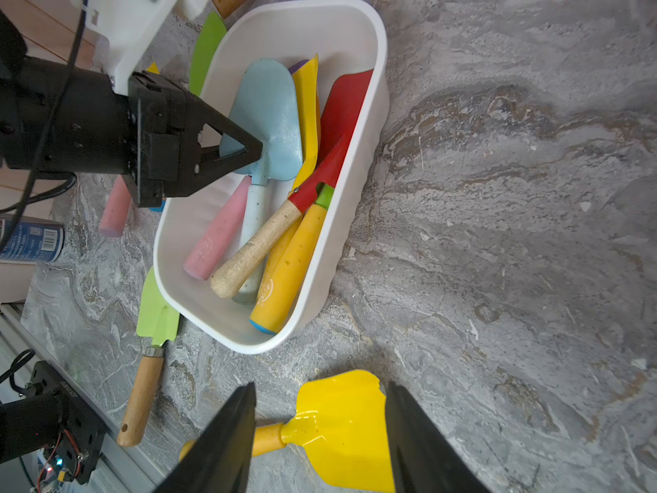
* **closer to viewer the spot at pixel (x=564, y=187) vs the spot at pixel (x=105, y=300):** The spot at pixel (x=564, y=187)
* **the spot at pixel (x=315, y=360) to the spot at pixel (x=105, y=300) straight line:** 0.331m
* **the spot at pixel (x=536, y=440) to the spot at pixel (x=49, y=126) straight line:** 0.319m
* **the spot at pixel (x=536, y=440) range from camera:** 0.172m
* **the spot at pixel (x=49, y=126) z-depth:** 0.136m
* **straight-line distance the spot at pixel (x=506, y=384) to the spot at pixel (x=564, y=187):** 0.125m
